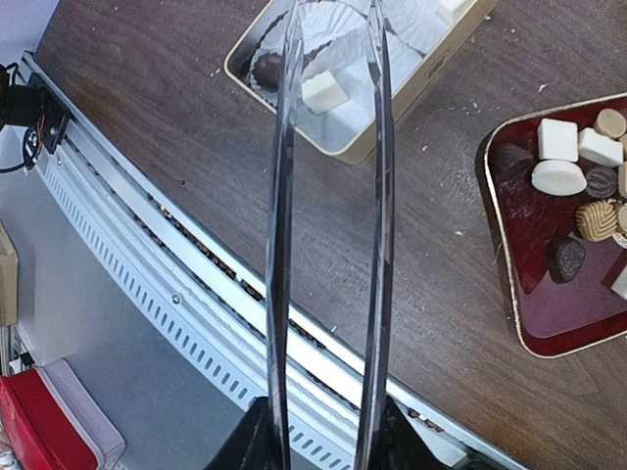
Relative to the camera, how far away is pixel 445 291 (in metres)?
0.226

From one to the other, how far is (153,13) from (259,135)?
22.4cm

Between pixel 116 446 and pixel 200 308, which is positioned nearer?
pixel 200 308

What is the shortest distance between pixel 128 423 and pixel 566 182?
0.554 meters

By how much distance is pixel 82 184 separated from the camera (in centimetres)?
33.8

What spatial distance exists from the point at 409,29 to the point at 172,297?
309 mm

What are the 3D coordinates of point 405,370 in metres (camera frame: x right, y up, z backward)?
(0.068, -0.109, -0.241)

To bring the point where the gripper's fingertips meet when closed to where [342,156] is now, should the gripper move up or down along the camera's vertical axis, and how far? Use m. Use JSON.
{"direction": "up", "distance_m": 0.101}

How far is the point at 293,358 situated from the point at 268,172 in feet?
0.520

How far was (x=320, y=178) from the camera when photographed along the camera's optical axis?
24.8 cm

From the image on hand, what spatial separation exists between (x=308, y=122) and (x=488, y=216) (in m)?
0.146

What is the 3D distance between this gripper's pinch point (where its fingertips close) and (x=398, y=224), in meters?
0.163

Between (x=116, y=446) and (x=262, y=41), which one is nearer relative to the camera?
(x=262, y=41)

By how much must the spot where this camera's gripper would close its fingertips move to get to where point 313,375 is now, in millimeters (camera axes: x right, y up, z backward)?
(-5, -70, -180)

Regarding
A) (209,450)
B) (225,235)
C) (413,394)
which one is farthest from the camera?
(209,450)

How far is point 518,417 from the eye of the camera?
21.2 cm

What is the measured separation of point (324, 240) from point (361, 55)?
0.142 m

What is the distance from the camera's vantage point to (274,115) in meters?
0.256

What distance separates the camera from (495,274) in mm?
214

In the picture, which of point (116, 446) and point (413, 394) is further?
point (116, 446)

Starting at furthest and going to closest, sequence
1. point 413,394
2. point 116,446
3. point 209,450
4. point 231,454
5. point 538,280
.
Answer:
point 116,446
point 209,450
point 413,394
point 538,280
point 231,454

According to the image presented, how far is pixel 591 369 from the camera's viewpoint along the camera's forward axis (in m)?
0.189

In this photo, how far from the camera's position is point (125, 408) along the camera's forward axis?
357 millimetres

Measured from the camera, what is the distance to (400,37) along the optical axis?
20.8 centimetres

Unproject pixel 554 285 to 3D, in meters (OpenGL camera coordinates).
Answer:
(0.171, -0.039, -0.197)

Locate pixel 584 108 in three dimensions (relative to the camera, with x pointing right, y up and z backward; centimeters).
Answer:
(18.1, 8.4, -16.4)

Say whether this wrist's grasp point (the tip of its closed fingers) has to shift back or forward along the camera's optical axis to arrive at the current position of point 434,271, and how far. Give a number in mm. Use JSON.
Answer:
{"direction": "forward", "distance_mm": 136}
